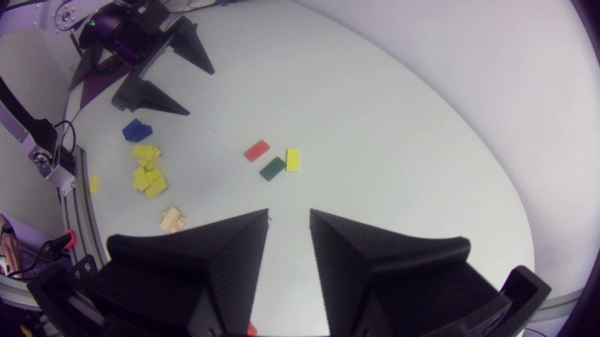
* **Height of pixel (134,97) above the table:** 176 mm.
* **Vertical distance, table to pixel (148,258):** 265 mm.
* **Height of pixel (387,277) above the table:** 266 mm.
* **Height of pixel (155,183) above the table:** 18 mm.
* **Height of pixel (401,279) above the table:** 266 mm.
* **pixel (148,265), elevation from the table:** 264 mm.
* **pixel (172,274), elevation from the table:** 263 mm.
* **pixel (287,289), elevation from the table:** 0 mm.
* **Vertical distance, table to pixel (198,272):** 264 mm.
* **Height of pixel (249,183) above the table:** 0 mm.
